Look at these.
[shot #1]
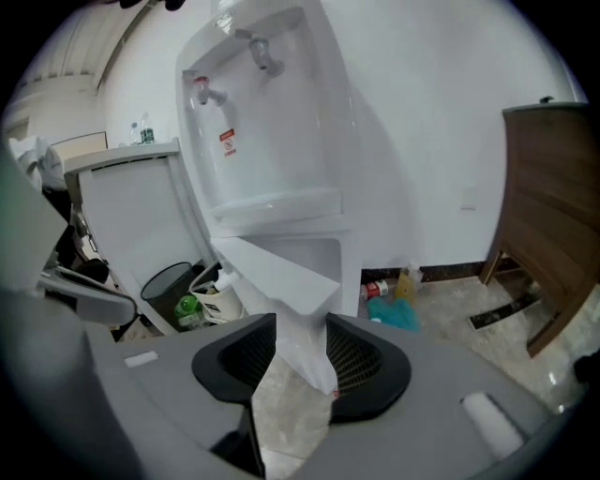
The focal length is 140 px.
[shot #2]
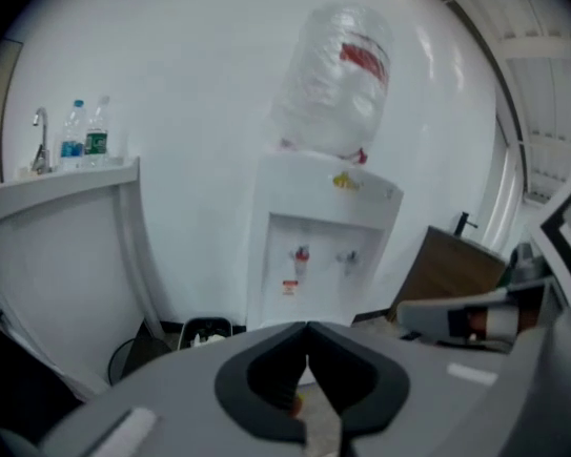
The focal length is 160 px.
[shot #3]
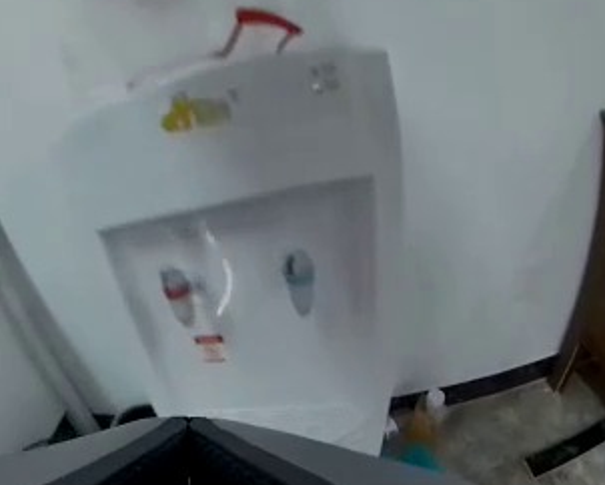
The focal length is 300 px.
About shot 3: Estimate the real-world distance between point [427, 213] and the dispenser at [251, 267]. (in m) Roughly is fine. 0.38 meters
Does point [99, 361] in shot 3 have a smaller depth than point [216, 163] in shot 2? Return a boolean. false
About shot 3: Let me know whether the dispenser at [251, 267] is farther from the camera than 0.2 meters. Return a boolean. true
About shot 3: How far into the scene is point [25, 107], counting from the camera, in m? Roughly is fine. 0.35 meters
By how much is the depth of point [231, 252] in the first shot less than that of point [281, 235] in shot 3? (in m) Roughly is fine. 0.09 meters
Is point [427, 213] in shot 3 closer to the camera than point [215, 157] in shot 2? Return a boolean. false
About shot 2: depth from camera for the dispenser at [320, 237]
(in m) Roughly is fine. 0.31 meters
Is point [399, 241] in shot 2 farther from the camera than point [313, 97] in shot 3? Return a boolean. true
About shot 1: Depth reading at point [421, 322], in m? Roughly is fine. 0.36 meters
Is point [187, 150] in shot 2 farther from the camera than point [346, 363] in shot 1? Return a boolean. true
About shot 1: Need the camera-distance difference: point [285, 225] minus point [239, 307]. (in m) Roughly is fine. -0.21 meters
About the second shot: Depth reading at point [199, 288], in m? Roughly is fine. 0.55 meters
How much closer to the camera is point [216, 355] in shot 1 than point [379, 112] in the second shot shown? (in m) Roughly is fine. 0.23 meters
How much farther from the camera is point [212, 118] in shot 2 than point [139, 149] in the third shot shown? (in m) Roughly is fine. 0.18 meters
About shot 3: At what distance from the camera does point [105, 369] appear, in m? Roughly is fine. 0.59 meters
